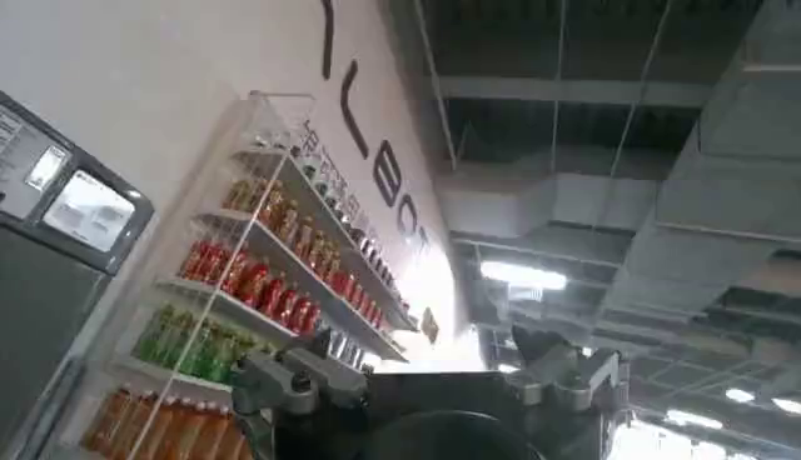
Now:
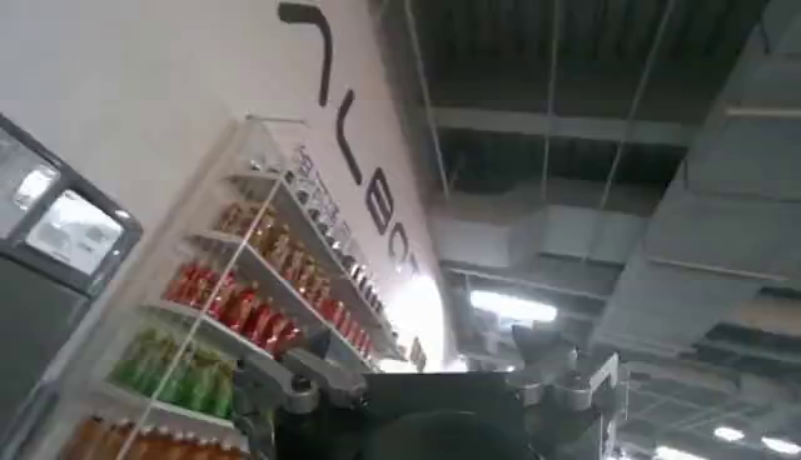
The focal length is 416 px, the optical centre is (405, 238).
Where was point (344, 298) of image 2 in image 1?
[355, 271]
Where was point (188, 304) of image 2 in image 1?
[202, 280]
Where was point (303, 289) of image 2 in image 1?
[313, 263]
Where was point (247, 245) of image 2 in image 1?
[256, 221]
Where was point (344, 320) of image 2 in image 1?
[355, 293]
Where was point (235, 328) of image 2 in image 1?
[250, 302]
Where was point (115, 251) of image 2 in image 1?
[129, 230]
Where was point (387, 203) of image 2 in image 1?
[394, 175]
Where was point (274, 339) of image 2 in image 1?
[288, 312]
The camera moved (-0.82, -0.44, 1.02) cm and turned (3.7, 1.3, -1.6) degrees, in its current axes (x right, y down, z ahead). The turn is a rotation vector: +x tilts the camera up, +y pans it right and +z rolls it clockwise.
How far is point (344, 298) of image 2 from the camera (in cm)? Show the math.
Same point in image 1: (355, 271)
Lens distortion: small
Without the rotation = (355, 271) rotated by (-3.7, -1.3, 1.6) degrees = (344, 297)
Disparity in y = 297 - 298 = -1 px, too small to triangulate
Estimated depth: about 345.1 cm
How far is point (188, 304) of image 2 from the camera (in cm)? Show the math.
Same point in image 1: (202, 280)
Lens distortion: small
Without the rotation = (202, 280) rotated by (-3.7, -1.3, 1.6) degrees = (187, 302)
Disparity in y = 302 - 304 = -2 px, too small to triangulate
Estimated depth: about 180.6 cm
